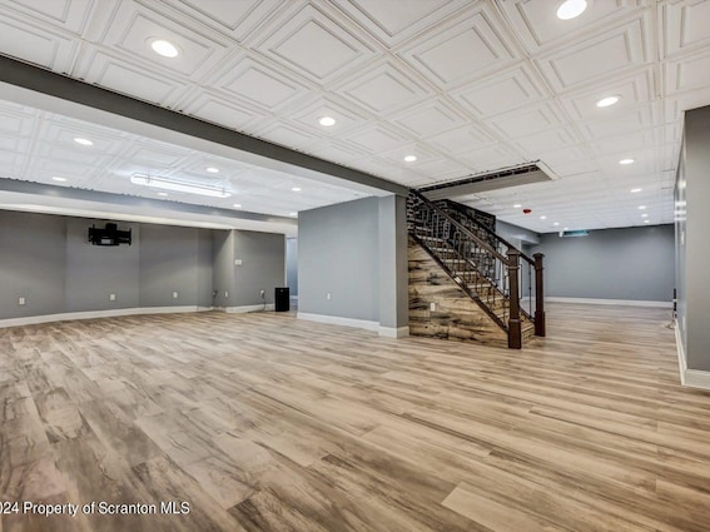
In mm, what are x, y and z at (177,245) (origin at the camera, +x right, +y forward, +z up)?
(-5338, 10412, 609)

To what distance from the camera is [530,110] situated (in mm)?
3108

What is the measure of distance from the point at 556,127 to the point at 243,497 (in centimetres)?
419

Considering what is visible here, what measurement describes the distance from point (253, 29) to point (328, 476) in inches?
108

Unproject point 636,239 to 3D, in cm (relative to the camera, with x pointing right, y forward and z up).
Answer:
(982, 1104, 92)

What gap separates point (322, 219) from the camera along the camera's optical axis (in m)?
7.82

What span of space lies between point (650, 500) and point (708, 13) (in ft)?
9.16

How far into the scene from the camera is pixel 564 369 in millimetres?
3752

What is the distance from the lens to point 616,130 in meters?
3.56

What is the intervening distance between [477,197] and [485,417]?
5.17 m

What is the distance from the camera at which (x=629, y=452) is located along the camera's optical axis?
6.51 ft

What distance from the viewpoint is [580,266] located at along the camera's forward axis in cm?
1216

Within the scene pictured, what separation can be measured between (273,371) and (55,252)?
7.86 metres

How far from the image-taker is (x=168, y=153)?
172 inches

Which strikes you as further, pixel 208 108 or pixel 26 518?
pixel 208 108

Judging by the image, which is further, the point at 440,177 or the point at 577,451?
the point at 440,177

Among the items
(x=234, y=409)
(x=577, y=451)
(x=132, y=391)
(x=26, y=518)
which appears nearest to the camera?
(x=26, y=518)

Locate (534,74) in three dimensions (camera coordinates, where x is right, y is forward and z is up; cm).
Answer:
(142, 254, 151)

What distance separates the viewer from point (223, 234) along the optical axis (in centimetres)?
1057

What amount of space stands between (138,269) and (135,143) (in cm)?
697

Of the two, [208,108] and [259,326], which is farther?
[259,326]

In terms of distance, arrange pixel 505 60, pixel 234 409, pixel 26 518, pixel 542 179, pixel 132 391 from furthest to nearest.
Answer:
pixel 542 179
pixel 132 391
pixel 234 409
pixel 505 60
pixel 26 518

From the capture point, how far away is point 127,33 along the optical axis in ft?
7.24
